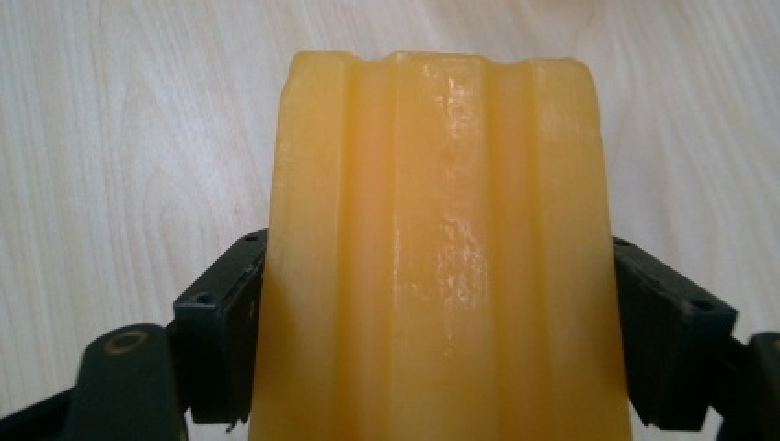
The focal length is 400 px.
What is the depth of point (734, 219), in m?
0.154
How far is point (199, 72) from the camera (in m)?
0.158
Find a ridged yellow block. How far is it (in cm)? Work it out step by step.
Position in the image: (440, 327)
Opposite edges: (269, 247), (609, 247)
Size in the image = 609 − 269 = 340 px
Actual size ≈ 6.5 cm
Distance = focal length × actual size ÷ size in the image = 400 × 6.5 ÷ 340 = 7.6 cm
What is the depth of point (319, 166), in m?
0.079
